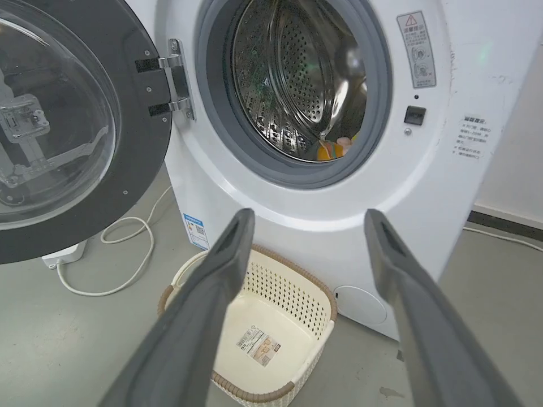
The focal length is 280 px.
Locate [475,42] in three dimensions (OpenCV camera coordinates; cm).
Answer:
(20.0, -15.9, 24.3)

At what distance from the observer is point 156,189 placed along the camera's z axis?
1.132m

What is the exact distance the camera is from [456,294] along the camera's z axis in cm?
64.4

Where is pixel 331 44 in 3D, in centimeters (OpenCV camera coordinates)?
(15.2, -41.0, 68.8)

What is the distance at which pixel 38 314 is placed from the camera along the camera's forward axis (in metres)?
0.704

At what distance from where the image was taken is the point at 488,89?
0.836ft

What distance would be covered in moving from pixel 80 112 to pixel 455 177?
48.7 centimetres

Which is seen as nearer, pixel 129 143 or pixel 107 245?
pixel 129 143

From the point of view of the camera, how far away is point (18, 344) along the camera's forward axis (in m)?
0.640

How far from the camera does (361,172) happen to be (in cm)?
41.1

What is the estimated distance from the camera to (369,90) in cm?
34.0

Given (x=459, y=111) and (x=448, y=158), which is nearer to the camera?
(x=459, y=111)

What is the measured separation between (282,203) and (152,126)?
27.3 cm

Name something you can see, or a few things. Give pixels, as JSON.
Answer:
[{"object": "white cable", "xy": [142, 269]}]

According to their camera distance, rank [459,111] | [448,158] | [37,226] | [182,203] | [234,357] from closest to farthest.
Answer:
[459,111] < [448,158] < [37,226] < [234,357] < [182,203]

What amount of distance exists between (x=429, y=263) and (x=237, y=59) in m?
0.489

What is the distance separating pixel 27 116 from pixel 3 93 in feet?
0.103

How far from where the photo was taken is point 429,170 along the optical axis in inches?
13.04
